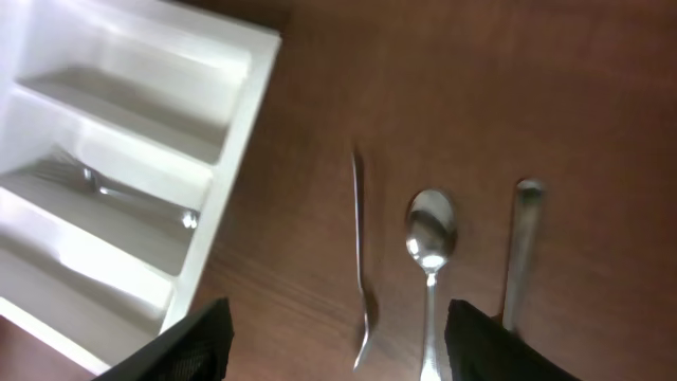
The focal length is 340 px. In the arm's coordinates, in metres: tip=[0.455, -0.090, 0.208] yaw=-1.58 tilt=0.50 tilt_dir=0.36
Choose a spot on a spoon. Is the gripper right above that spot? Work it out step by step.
Spoon: pixel (431, 218)
Where the gripper would land: (382, 237)
Offset right in the image ≈ 0.042 m
Offset up in the image ≈ 0.017 m
Image right, in the arm's axes = (cos(yaw), sin(yaw)) = (cos(-1.58), sin(-1.58)) = (-0.009, -1.000)
Image up, in the arm's axes = (-sin(yaw), cos(yaw)) = (1.000, -0.009)
Move = offset right * image right + offset up * image up = 0.042 * (-0.009, -1.000) + 0.017 * (1.000, -0.009) = (0.017, -0.042) m
Goal = tip + move = (0.455, -0.090) + (0.017, -0.042) = (0.472, -0.132) m
Distance to move = sqrt(0.017^2 + (-0.042)^2) = 0.045 m
Lined up (within 0.02 m)? 0.045 >= 0.02, so no
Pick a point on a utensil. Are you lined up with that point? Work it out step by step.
Utensil: pixel (530, 186)
Where the gripper would land: (382, 237)
Offset right in the image ≈ 0.121 m
Offset up in the image ≈ 0.045 m
Image right, in the arm's axes = (cos(yaw), sin(yaw)) = (cos(-1.58), sin(-1.58)) = (-0.009, -1.000)
Image up, in the arm's axes = (-sin(yaw), cos(yaw)) = (1.000, -0.009)
Move = offset right * image right + offset up * image up = 0.121 * (-0.009, -1.000) + 0.045 * (1.000, -0.009) = (0.044, -0.121) m
Goal = tip + move = (0.455, -0.090) + (0.044, -0.121) = (0.499, -0.211) m
Distance to move = sqrt(0.044^2 + (-0.121)^2) = 0.129 m
Lined up (within 0.02 m)? 0.129 >= 0.02, so no
